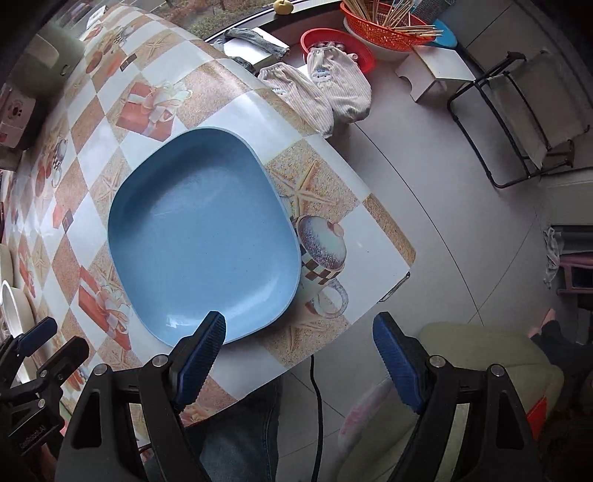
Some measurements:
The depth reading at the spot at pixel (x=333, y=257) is 7.0 inches.
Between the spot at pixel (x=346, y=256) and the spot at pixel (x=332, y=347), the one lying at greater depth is the spot at pixel (x=332, y=347).
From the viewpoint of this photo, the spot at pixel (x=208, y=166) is 6.4 inches away.
